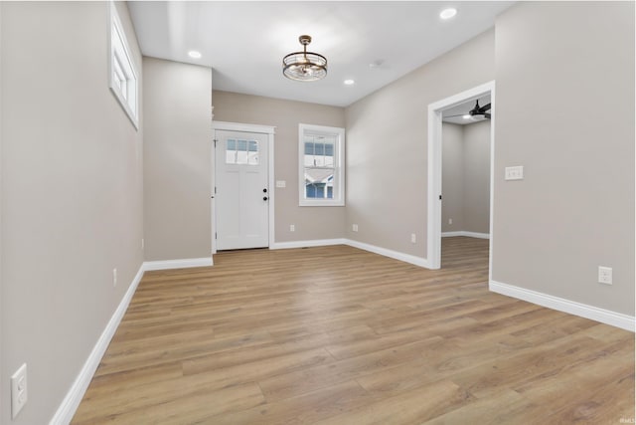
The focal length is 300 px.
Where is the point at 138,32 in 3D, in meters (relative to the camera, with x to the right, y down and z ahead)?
(-1.91, -1.91, 3.22)

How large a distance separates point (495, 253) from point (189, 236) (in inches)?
143

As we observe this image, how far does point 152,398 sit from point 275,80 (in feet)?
13.9

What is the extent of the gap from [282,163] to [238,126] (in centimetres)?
97

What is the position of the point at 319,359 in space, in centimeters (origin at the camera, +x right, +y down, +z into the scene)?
(1, 83, 171)

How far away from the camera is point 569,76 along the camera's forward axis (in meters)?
2.38

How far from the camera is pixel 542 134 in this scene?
2.57 m

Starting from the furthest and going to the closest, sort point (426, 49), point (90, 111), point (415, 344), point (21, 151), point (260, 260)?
point (260, 260), point (426, 49), point (415, 344), point (90, 111), point (21, 151)

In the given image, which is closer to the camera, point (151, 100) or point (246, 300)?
point (246, 300)

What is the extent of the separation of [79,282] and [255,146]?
4.20 metres

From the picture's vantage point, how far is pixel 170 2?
9.00ft

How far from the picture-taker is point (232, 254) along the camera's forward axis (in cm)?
494

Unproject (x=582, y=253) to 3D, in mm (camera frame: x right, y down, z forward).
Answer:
(2034, 313, 2326)

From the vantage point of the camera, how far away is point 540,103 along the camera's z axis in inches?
101

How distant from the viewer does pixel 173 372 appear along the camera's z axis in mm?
1579

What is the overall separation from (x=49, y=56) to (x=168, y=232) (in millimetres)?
3103

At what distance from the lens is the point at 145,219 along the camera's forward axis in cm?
384

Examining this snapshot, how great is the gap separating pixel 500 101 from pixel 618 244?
1.56m

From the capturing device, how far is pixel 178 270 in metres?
3.88

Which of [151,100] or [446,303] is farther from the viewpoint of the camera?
[151,100]

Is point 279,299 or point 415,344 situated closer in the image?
point 415,344

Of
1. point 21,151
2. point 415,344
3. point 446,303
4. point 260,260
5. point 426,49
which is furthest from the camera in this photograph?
point 260,260

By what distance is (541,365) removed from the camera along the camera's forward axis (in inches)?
64.9
